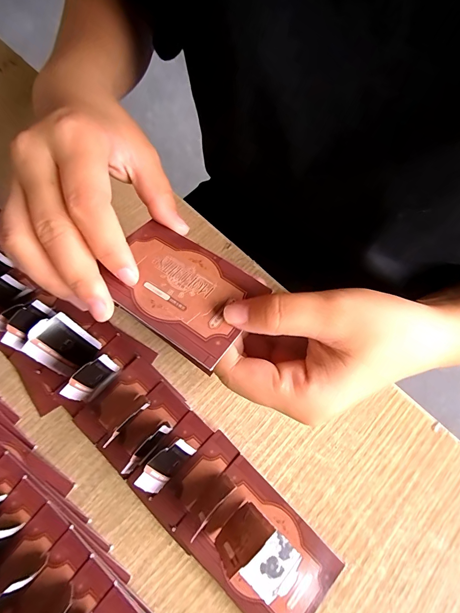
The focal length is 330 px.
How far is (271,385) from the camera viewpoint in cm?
14.4

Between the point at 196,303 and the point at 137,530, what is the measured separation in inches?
5.58

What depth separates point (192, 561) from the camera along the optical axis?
7.59 inches

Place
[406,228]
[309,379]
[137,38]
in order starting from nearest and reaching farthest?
[309,379], [406,228], [137,38]

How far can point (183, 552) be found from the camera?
0.638ft

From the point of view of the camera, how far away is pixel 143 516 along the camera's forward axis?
201 mm

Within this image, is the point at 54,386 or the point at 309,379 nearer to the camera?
the point at 309,379

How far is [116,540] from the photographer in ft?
0.64

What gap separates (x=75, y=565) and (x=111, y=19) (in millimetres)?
362

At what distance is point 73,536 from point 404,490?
0.643ft

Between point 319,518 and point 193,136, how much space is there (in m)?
1.49

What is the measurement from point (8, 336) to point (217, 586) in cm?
18.2

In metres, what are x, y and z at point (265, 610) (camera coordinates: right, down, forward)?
(0.019, 0.163, 0.182)

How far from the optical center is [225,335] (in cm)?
15.6

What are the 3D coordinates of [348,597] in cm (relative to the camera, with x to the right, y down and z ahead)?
(6.6, 16.0, 18.7)

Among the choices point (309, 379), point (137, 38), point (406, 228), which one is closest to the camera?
point (309, 379)

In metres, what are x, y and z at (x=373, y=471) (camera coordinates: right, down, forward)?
(0.090, 0.103, 0.211)

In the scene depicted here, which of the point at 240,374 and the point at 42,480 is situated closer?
the point at 240,374

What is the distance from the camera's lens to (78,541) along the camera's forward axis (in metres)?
0.19

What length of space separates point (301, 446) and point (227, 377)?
10.0 cm

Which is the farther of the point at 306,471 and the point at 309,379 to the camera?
the point at 306,471

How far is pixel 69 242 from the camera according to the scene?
0.15 meters

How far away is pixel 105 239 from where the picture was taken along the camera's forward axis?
0.15 m
